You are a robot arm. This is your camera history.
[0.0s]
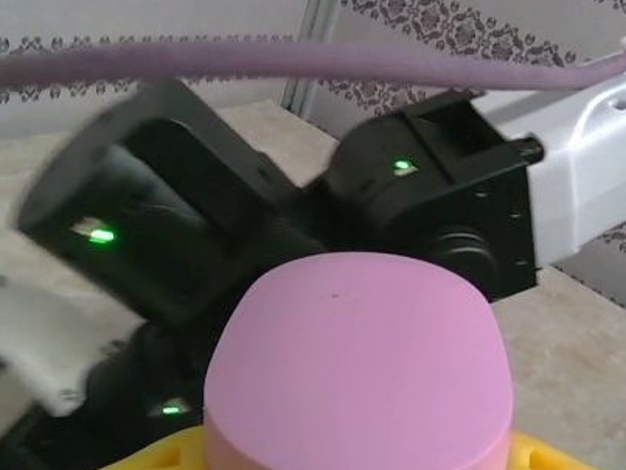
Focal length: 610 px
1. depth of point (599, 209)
217 millimetres
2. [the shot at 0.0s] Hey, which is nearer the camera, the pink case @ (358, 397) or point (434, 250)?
the pink case @ (358, 397)
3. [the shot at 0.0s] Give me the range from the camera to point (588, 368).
608 millimetres
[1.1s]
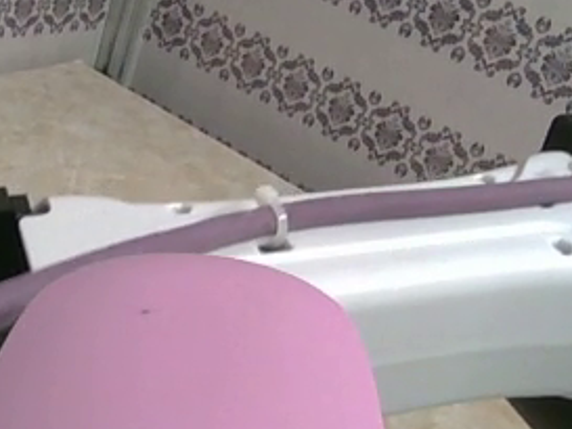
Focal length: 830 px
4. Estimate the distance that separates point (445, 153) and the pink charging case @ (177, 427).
831 millimetres
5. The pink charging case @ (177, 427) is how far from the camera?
72 millimetres
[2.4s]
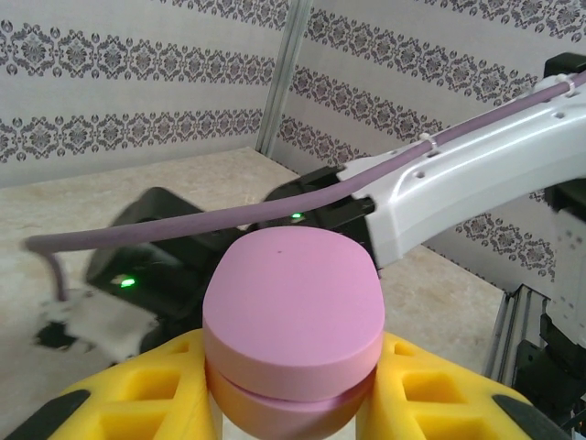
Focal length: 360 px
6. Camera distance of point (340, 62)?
867 millimetres
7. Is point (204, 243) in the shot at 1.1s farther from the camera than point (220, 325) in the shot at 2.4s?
yes
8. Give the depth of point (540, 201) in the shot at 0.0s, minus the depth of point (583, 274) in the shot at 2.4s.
-129 millimetres
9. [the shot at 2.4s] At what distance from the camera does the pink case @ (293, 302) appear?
73 millimetres
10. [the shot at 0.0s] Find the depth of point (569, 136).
203 millimetres
